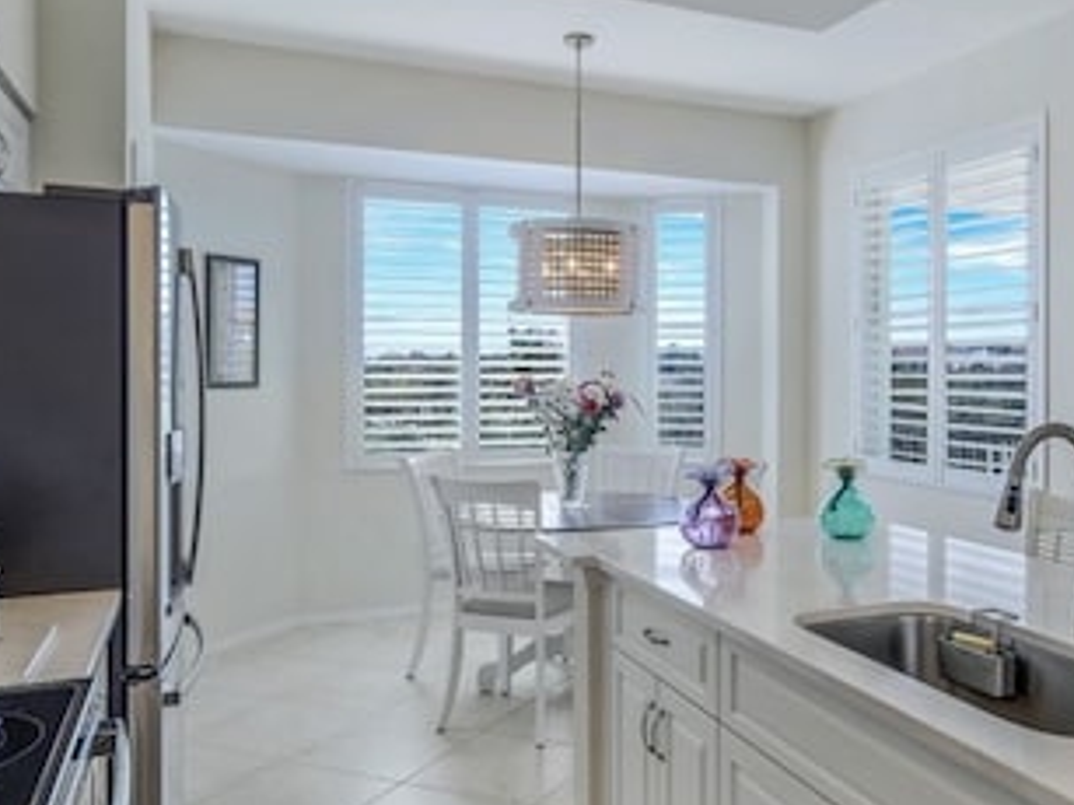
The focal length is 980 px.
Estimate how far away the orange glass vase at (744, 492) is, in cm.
278.7
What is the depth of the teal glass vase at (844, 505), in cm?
273.0
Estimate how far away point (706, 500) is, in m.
2.63
